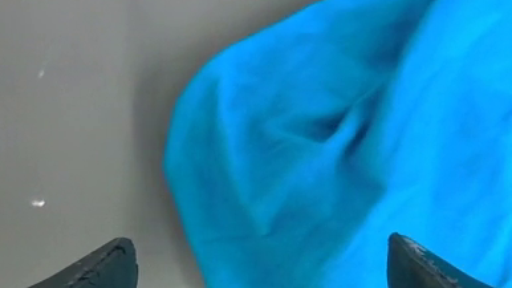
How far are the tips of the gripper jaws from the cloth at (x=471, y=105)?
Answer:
4.0 in.
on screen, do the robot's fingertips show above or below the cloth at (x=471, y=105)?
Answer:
Below.
